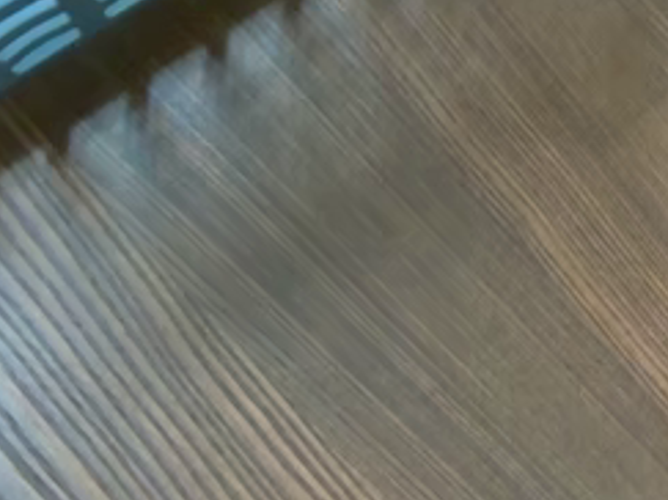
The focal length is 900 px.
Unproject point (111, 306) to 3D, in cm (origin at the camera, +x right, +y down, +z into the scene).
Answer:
(-8.7, 2.4, 37.4)

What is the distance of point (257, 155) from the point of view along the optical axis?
1.253ft

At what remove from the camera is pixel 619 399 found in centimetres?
38.0

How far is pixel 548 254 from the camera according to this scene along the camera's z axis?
38.4 centimetres

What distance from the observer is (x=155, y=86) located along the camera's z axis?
1.255ft

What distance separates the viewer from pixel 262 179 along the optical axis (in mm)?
381

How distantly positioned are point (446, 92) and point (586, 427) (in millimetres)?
158

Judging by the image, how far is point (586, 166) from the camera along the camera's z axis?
1.274 ft

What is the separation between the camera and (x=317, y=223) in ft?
1.248

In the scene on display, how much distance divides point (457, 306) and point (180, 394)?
0.120m

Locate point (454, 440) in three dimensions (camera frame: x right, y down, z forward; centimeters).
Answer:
(5.2, 8.2, 37.6)

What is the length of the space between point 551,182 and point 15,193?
0.219m

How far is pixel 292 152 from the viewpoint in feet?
1.256

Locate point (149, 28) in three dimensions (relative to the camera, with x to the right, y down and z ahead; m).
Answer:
(-0.072, -0.088, 0.384)

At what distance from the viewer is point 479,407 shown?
0.377 meters

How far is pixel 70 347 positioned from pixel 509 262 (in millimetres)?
184

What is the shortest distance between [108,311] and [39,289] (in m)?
0.027

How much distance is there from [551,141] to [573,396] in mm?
113
